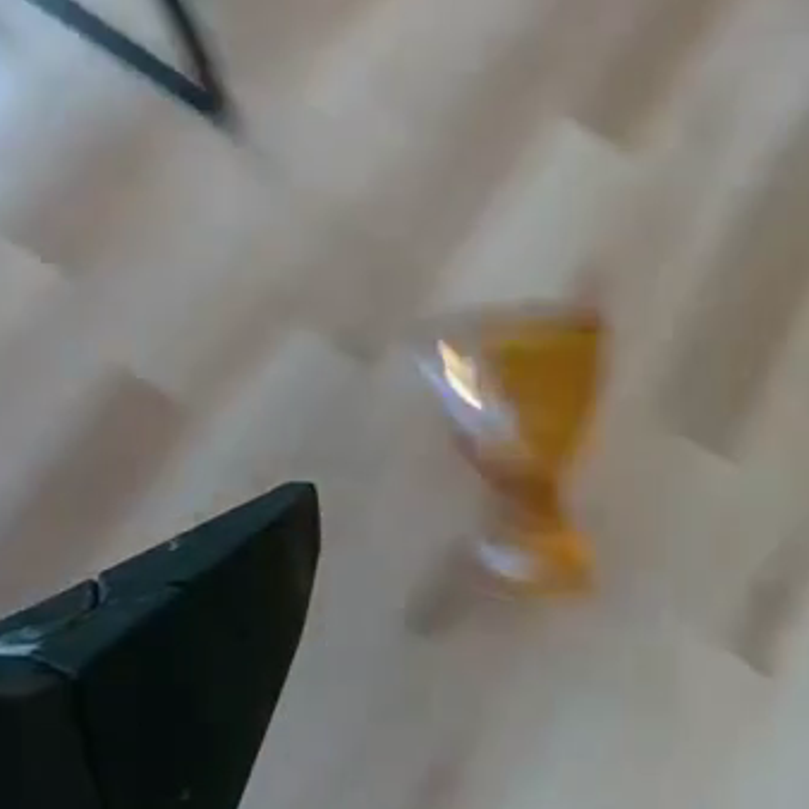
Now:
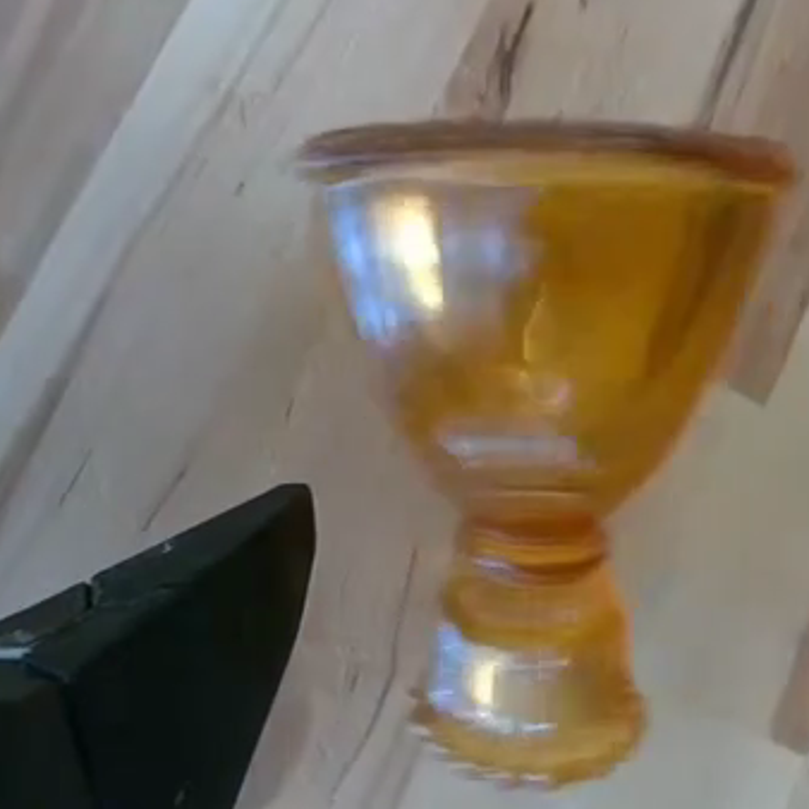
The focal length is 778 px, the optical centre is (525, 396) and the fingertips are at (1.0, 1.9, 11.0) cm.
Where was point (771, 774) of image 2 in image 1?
[732, 672]
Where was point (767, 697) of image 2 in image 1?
[727, 623]
